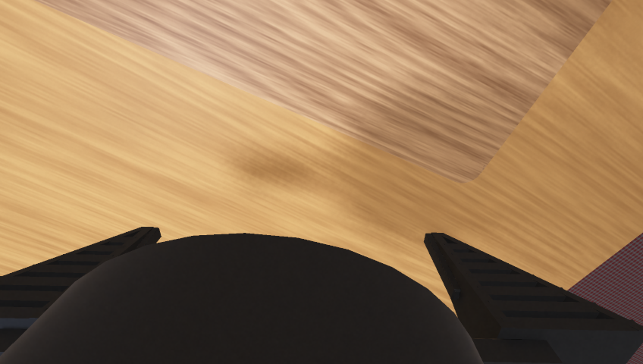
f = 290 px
1. Camera distance of the surface at (439, 67)? In m, please.
0.149 meters
2. distance from camera to the surface at (468, 180)? In m, please.
0.179 meters
3. In three-dimensional space, how far apart are the surface at (281, 180) and the surface at (468, 180)? In m, please.
0.114 meters
4. From the camera's viewpoint, is the surface at (570, 39) closer in than the surface at (472, 183)? (Y/N)
Y
5. Estimate how far from the lens the surface at (111, 129) is. In m, please.
0.159 meters
6. Tell me how far it is between the surface at (111, 129) and the surface at (472, 183). In m, please.
0.210 meters
7. Which one is closer to the lens, the surface at (281, 180) or the surface at (597, 283), in this image?
The surface at (281, 180)
8. how far the surface at (439, 67) from the surface at (570, 39)
In m, please.
0.064 meters
